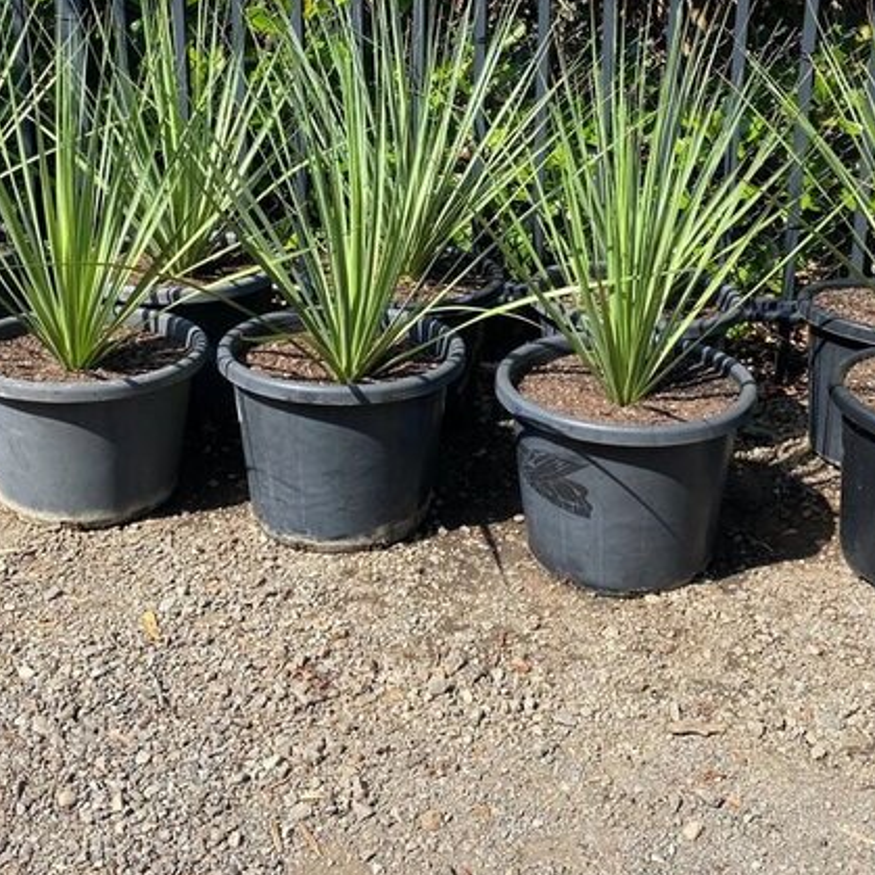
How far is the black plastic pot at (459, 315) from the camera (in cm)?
350.0
